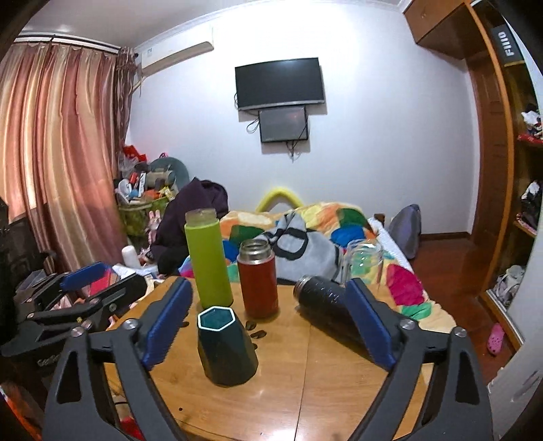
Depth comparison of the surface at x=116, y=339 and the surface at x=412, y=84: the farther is the surface at x=412, y=84.
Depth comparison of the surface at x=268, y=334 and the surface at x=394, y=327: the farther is the surface at x=268, y=334.
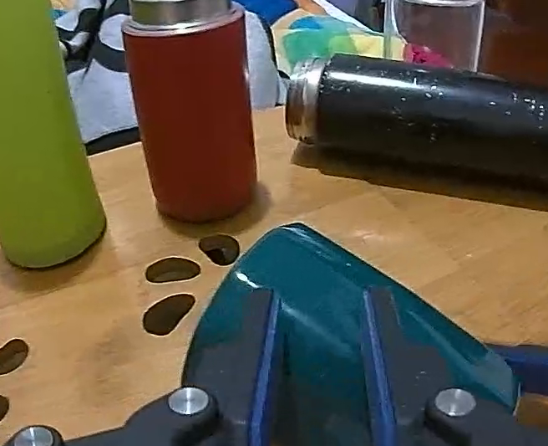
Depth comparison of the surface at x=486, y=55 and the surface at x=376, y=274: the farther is the surface at x=486, y=55.
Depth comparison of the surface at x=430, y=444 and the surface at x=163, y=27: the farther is the surface at x=163, y=27.
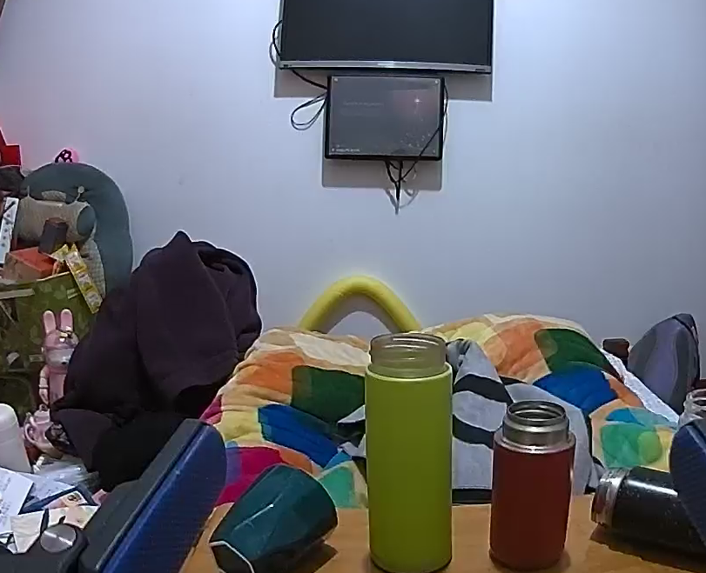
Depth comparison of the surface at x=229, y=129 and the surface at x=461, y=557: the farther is the surface at x=229, y=129.
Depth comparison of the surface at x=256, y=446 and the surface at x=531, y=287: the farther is the surface at x=531, y=287.
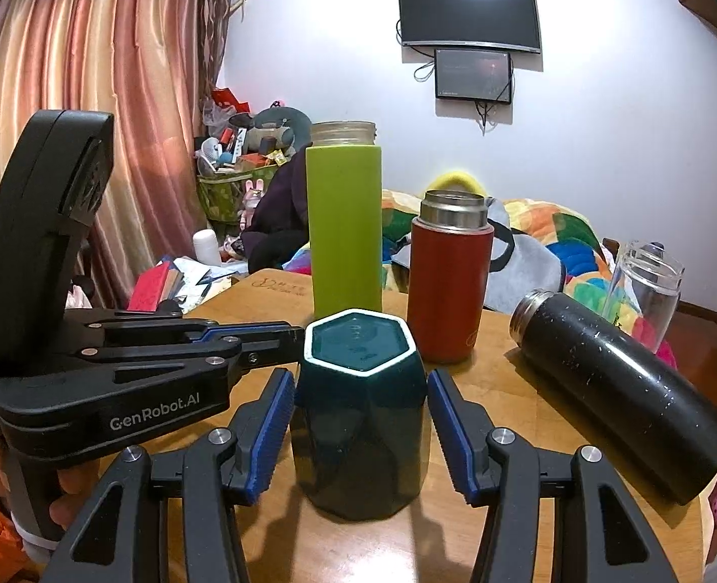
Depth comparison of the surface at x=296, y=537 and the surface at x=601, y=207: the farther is the surface at x=601, y=207.
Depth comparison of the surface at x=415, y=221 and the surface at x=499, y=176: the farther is the surface at x=499, y=176.
